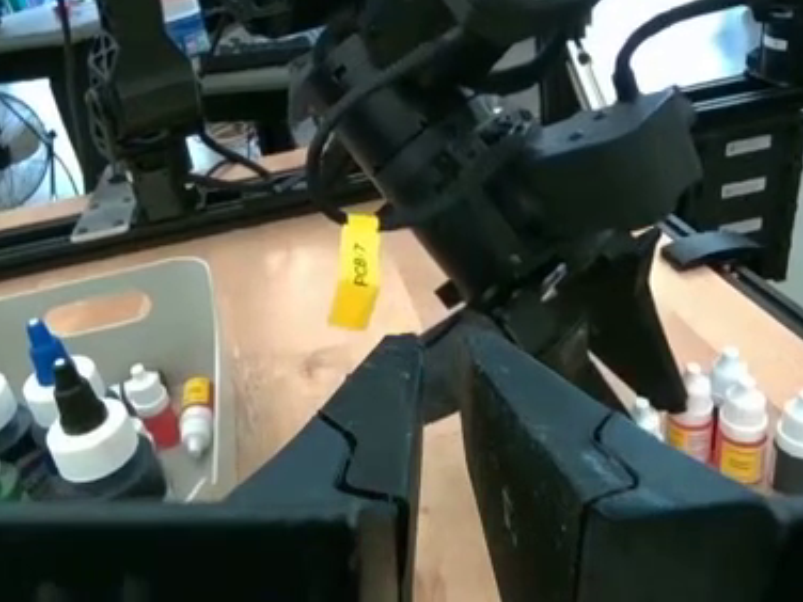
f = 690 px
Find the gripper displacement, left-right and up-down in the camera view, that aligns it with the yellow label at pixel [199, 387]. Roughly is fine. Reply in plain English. To line the gripper up with the yellow label at pixel [199, 387], it should move 4 in to the left and 6 in down.
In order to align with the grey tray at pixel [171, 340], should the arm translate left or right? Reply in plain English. In this image, the grey tray sits on the gripper's left.
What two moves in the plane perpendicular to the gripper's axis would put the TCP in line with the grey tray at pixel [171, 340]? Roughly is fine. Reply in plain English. The alignment correction needed for the grey tray at pixel [171, 340] in the gripper frame is 5 in to the left and 5 in down.
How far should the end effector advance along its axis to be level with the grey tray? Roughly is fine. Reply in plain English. For the fingertips to be even with the grey tray, the arm must advance 10 in.
